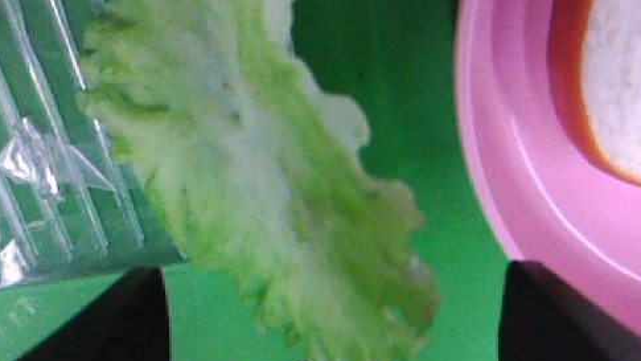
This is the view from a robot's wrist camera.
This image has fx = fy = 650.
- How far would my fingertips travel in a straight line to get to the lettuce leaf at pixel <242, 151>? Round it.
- Approx. 5 centimeters
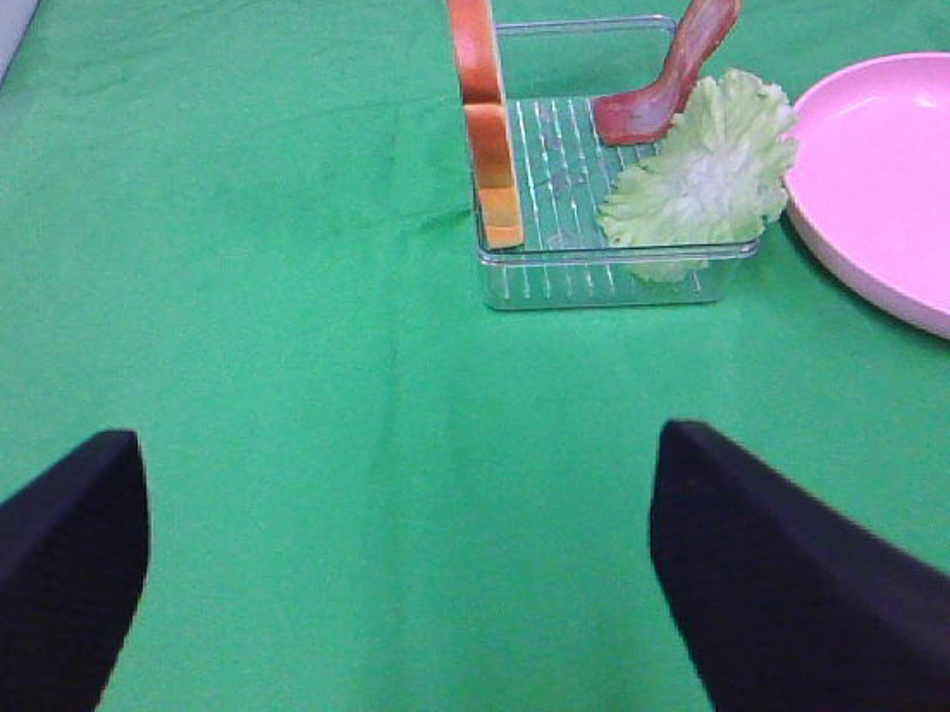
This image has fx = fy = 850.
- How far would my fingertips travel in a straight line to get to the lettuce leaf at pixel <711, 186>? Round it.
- Approx. 36 centimeters
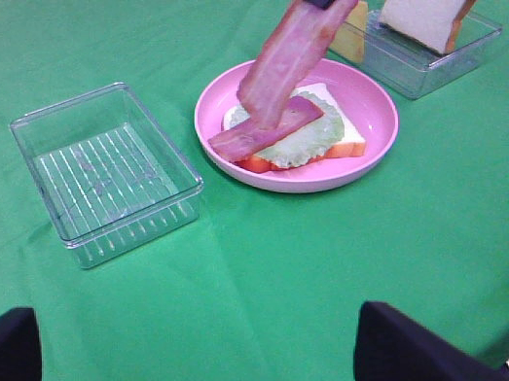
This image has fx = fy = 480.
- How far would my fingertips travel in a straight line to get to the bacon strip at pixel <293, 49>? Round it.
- Approx. 34 centimeters
